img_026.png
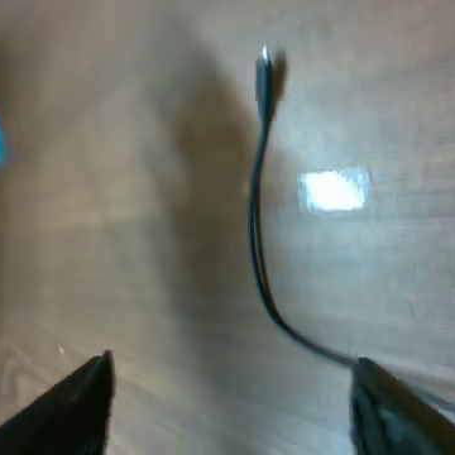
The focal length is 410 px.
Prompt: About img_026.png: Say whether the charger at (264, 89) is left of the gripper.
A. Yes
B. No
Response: B

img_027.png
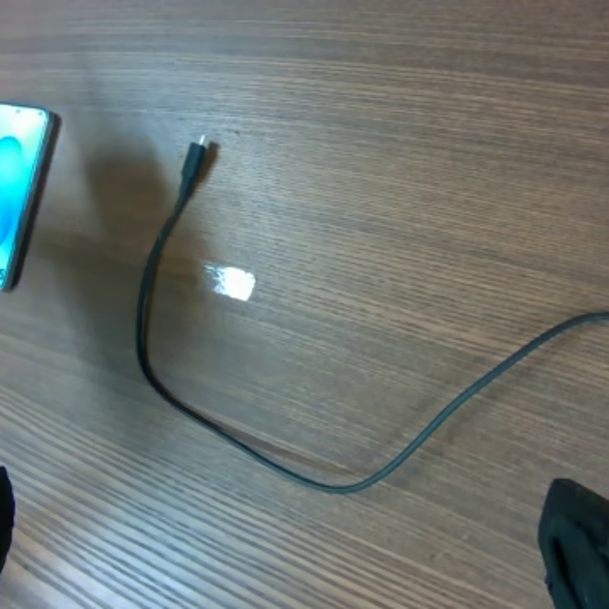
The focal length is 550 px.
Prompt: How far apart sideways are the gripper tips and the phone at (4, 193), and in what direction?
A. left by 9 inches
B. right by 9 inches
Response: A

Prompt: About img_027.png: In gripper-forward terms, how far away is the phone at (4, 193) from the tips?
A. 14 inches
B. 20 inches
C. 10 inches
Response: A

